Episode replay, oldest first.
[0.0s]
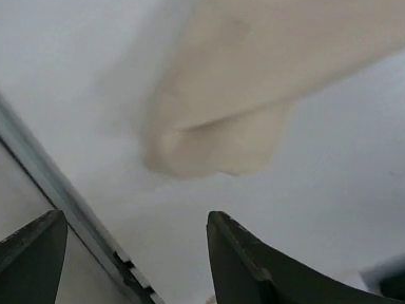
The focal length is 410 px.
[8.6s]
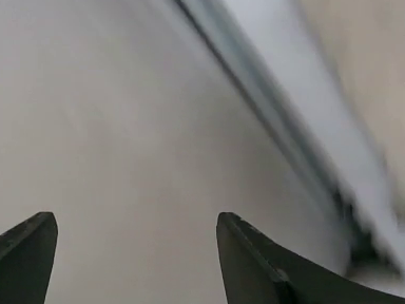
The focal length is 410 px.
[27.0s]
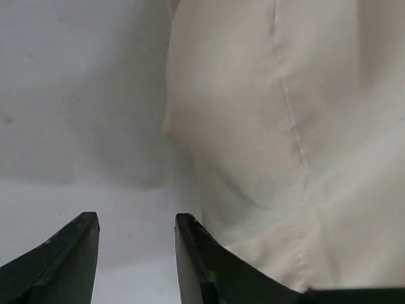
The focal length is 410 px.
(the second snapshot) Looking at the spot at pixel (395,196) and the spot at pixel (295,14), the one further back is the spot at pixel (395,196).
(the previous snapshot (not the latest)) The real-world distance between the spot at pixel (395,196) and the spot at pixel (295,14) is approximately 5.5 inches.
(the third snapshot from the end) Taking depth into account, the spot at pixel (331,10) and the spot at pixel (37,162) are 9.5 inches apart.
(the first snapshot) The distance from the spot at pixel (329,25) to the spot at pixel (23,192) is 10.2 inches.
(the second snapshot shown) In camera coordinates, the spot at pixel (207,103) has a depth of 12.7 inches.
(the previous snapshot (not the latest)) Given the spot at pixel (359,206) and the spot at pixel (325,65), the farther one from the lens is the spot at pixel (359,206).
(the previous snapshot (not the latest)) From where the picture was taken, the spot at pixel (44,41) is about 9.3 inches away.
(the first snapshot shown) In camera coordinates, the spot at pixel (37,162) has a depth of 13.0 inches.
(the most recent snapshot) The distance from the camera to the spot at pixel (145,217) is 6.8 inches.
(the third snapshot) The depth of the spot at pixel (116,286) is 8.1 inches.
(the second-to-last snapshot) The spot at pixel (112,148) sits 9.7 inches from the camera.
